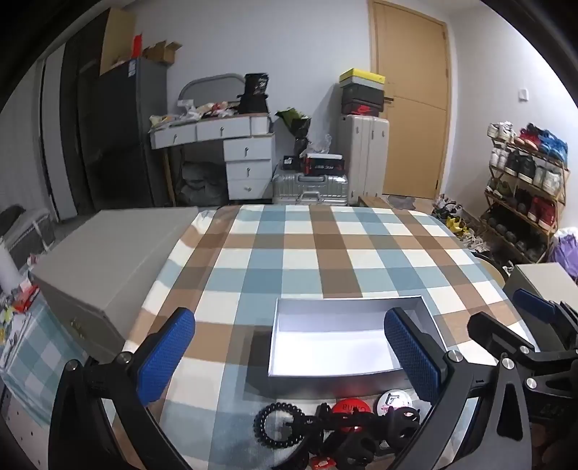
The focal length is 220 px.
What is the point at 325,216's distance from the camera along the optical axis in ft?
1.861

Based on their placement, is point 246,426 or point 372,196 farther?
point 372,196

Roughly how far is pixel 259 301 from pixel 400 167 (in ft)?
6.852

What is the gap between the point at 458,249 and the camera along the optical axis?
435 millimetres

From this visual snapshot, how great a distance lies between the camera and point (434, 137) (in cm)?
165.7

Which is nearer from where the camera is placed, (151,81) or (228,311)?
(228,311)

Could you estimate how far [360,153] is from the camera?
1359mm

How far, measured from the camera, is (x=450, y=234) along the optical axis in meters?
0.499

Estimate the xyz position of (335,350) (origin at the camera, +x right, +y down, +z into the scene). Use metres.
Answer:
(0.056, 0.126, 0.247)

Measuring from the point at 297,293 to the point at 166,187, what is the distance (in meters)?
1.845

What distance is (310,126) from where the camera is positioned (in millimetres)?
1707

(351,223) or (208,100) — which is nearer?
(351,223)

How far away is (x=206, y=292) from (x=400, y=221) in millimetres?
512

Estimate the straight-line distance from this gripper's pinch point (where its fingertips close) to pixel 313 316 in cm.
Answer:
13.6

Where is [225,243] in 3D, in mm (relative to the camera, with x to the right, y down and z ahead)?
(-133, -7, 455)

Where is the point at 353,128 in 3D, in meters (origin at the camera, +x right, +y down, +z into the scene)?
(0.421, -0.780, 1.274)

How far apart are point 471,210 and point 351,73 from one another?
5.130ft

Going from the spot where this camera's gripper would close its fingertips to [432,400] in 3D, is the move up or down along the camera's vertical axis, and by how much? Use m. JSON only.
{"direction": "down", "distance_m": 0.020}

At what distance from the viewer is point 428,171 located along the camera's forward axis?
185.6 cm

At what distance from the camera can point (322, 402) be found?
18.6cm

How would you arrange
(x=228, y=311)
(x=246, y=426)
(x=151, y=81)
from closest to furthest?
(x=246, y=426) → (x=228, y=311) → (x=151, y=81)

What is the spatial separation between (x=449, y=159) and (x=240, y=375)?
2509mm

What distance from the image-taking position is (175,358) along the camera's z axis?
7.8 centimetres

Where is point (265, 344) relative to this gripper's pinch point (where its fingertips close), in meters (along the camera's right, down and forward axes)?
(-0.029, 0.086, 0.127)

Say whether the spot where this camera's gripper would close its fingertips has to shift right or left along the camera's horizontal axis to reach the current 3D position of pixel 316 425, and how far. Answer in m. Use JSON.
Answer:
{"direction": "right", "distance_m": 0.026}

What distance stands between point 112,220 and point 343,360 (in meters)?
0.638

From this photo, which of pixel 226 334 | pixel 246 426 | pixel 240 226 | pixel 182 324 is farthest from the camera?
pixel 240 226
